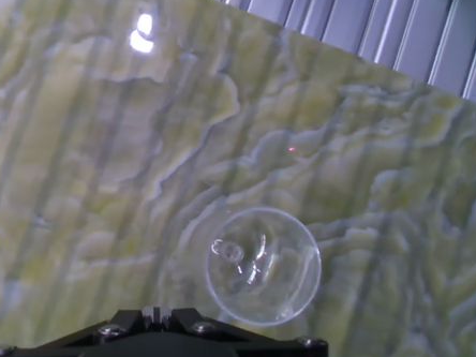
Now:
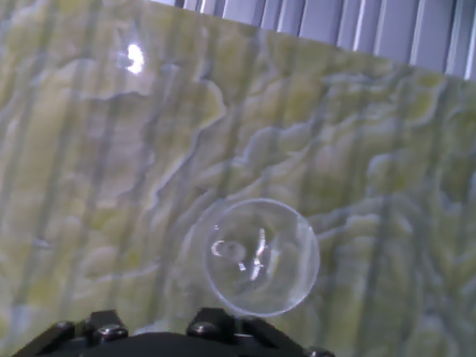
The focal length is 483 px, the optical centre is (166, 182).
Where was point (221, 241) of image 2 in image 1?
[219, 240]
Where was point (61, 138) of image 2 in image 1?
[70, 117]
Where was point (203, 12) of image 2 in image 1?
[228, 3]
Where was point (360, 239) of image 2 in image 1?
[357, 252]
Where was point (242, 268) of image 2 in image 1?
[240, 271]
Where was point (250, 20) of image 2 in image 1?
[275, 18]
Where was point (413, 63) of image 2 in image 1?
[431, 83]
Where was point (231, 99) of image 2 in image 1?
[245, 96]
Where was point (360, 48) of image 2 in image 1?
[381, 62]
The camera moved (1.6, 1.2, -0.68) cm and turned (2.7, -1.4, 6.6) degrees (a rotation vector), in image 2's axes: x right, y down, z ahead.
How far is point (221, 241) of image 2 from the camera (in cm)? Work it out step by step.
Match in image 1: (219, 240)
Lens distortion: small
Without the rotation = (219, 240) rotated by (-2.7, 1.4, -6.6) degrees = (239, 256)
Parallax in x = 239 - 221 = 18 px
Pixels from centre = 239 - 166 = 73 px
Depth = (focal length * move right - pixels from centre * move ahead) / parallax = (483 * 1.6 - 73 * (-0.68)) / 18 = (772.8 - (-49.64)) / 18 = 822.44 / 18 = 45.7 cm
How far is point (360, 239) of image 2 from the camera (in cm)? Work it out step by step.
Match in image 1: (357, 252)
Lens distortion: small
Without the rotation = (357, 252) rotated by (-2.7, 1.4, -6.6) degrees = (380, 253)
Parallax in x = 380 - 360 = 20 px
Pixels from centre = 380 - 166 = 214 px
Depth = (focal length * move right - pixels from centre * move ahead) / parallax = (483 * 1.6 - 214 * (-0.68)) / 20 = (772.8 - (-145.52)) / 20 = 918.32 / 20 = 45.9 cm
